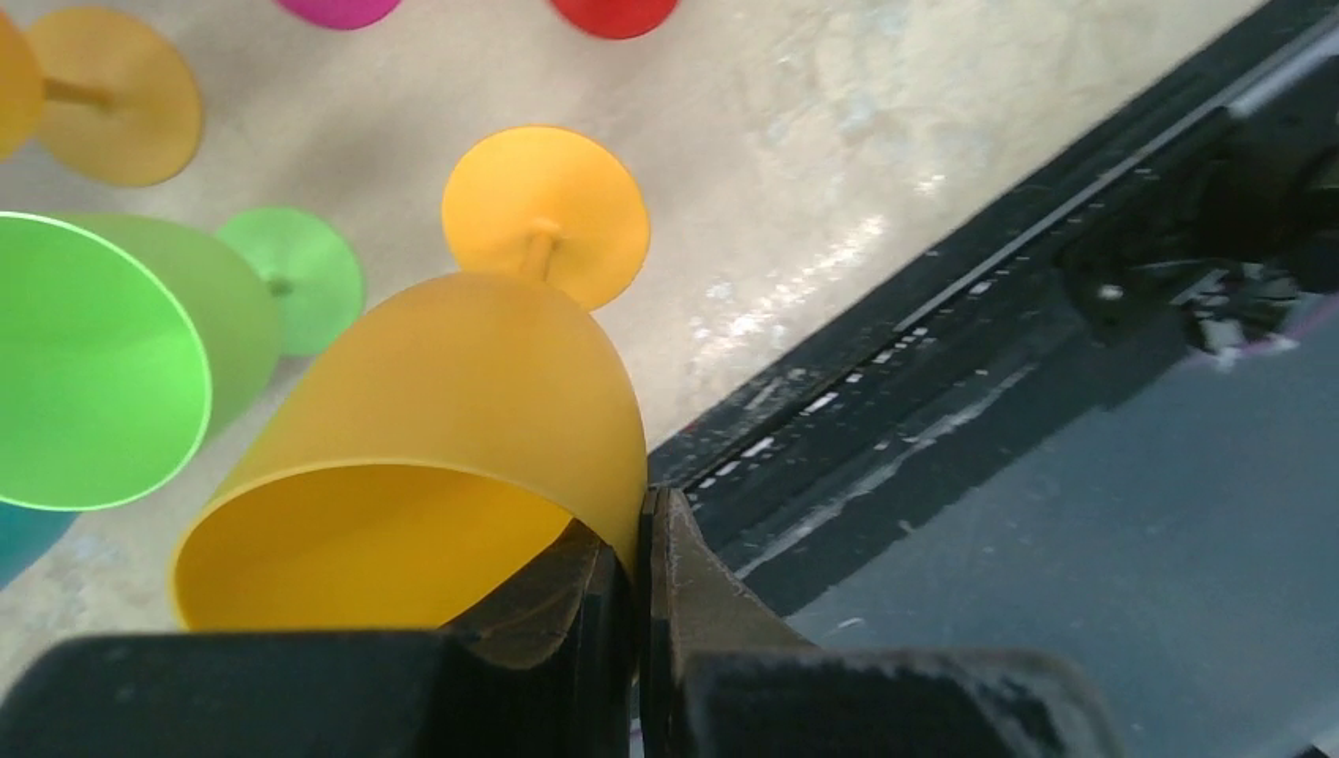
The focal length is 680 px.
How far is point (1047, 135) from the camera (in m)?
0.377
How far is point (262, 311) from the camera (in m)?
0.232
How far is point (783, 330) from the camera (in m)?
0.387
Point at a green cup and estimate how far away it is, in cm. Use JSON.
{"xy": [155, 315], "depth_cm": 24.5}
